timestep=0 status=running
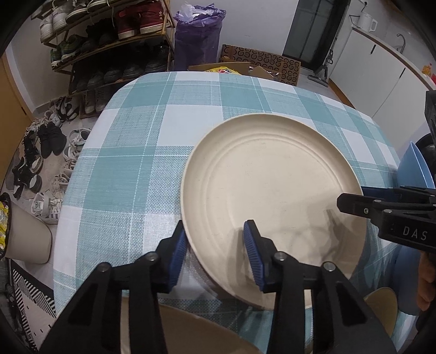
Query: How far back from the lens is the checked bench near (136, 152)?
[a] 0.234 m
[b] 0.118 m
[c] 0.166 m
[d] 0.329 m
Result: c
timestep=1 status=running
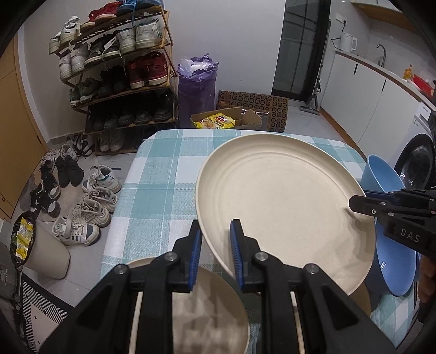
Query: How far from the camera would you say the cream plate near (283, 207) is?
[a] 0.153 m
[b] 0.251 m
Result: a
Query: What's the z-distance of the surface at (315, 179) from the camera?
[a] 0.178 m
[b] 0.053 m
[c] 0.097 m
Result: a
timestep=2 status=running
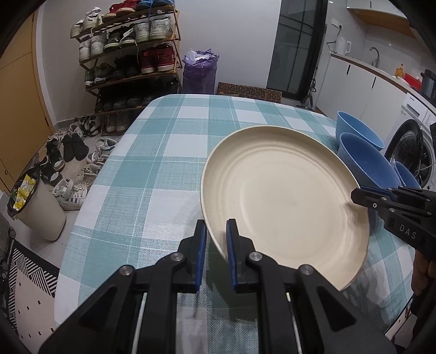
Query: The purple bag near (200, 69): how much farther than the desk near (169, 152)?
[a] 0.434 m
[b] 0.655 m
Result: a
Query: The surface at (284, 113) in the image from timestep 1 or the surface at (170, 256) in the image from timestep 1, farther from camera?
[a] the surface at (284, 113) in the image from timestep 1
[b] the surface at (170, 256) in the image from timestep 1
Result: a
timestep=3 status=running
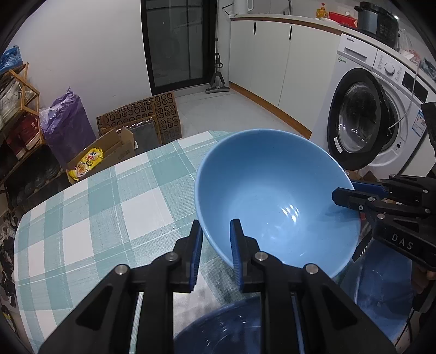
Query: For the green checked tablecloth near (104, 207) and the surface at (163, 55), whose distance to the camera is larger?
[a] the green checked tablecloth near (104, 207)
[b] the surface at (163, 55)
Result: b
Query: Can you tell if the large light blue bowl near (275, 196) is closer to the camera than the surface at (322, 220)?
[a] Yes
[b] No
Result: b
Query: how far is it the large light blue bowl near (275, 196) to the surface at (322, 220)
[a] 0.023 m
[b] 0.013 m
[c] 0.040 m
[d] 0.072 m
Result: d
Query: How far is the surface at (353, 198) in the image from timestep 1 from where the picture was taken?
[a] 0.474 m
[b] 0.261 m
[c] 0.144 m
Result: c
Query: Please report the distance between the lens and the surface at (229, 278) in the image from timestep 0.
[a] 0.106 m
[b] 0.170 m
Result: a
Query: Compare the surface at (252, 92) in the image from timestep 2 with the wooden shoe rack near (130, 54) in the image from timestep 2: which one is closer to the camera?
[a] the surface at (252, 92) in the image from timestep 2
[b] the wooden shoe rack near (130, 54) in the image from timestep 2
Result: b
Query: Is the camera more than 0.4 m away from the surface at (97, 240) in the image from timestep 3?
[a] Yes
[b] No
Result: b
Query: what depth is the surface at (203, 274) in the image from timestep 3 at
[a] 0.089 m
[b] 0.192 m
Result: b
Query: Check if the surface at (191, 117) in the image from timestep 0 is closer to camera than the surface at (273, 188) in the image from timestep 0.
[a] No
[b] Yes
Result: a
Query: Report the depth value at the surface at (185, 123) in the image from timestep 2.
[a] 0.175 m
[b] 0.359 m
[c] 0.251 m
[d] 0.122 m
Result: b
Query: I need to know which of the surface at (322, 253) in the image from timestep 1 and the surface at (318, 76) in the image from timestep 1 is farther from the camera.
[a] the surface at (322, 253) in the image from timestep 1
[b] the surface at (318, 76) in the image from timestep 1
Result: b
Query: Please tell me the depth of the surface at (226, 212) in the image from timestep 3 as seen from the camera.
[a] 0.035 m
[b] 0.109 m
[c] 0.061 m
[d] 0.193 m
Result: d
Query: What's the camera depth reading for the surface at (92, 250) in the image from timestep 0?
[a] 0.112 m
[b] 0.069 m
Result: a
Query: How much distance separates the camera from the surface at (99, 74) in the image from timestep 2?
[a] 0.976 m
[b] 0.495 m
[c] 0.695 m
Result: c
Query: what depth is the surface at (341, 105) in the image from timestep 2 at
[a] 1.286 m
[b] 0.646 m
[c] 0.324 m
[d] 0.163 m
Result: a
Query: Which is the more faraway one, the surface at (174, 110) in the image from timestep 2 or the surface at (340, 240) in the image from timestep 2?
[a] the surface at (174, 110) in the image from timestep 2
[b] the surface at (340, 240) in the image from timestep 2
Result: a
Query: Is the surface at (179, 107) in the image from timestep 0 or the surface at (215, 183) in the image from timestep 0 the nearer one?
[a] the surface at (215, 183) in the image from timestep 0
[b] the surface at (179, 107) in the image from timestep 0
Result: a
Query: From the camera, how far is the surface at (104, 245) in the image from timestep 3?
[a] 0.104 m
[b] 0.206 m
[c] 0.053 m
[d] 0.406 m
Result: b
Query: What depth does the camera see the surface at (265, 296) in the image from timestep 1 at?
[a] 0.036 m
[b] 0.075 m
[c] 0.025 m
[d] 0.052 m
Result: d
